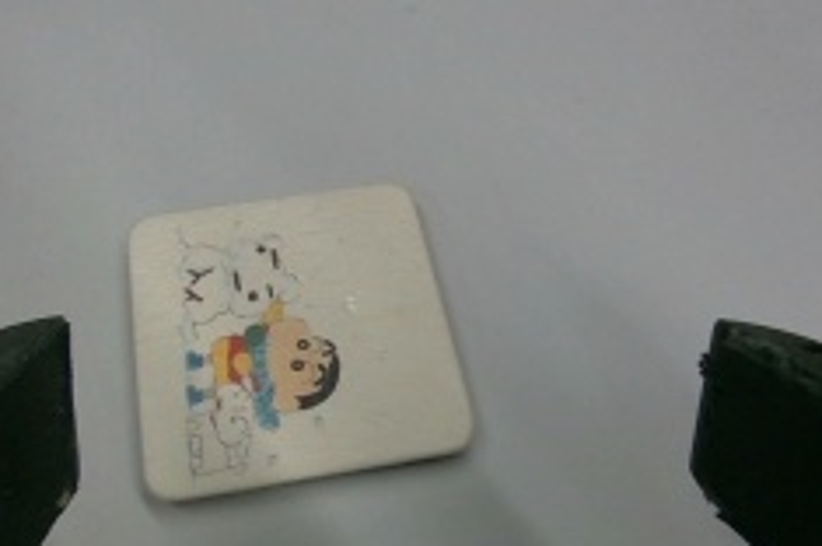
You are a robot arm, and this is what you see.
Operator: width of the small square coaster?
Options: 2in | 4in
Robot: 2in
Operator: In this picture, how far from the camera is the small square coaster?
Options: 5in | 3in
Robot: 5in
